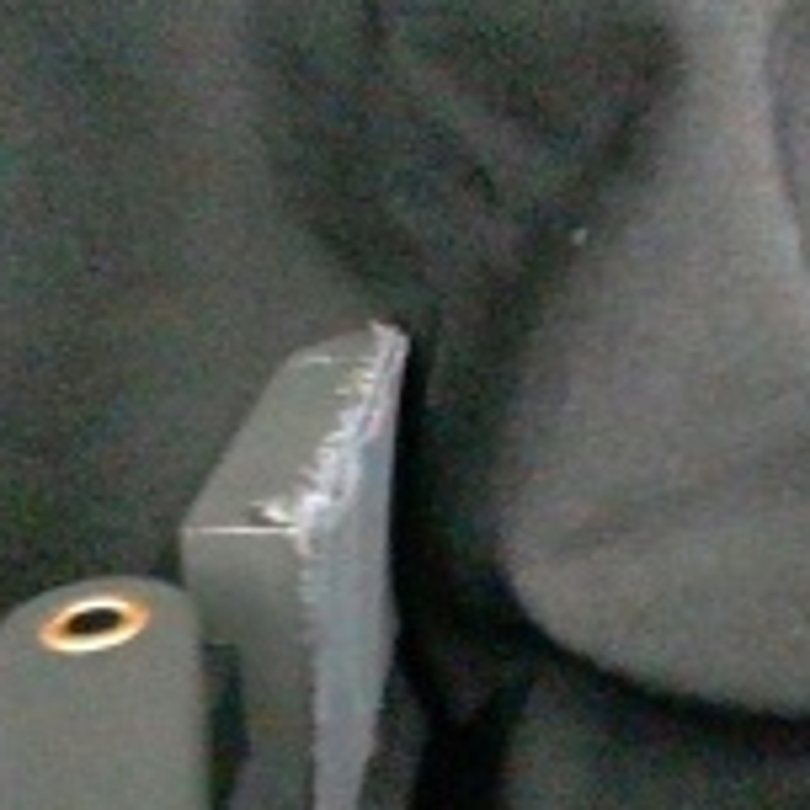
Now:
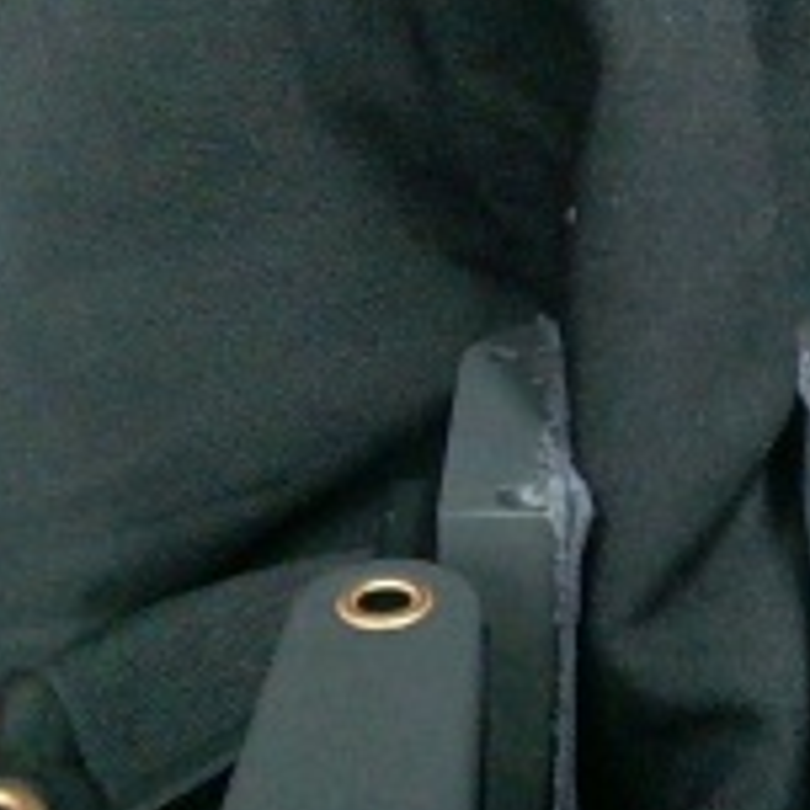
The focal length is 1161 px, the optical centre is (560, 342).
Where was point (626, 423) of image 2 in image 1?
moved
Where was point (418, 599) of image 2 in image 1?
on the gripper
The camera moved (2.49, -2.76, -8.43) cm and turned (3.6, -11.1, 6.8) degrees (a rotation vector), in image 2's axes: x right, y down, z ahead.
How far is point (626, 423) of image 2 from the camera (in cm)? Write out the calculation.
Match in image 1: it moved, so can't triangulate
Depth by eye ≈ 8.8 cm
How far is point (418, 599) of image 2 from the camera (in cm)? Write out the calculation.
Match in image 1: it moves with the camera, so can't triangulate
Depth by eye ≈ 7.2 cm
